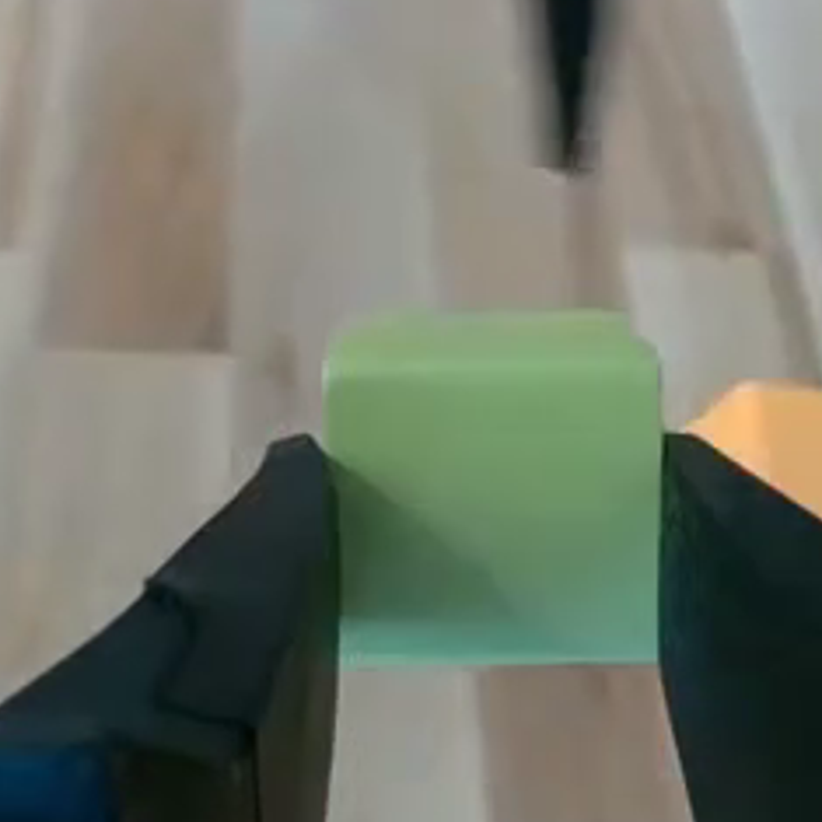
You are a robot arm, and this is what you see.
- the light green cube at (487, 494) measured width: 0.027 m
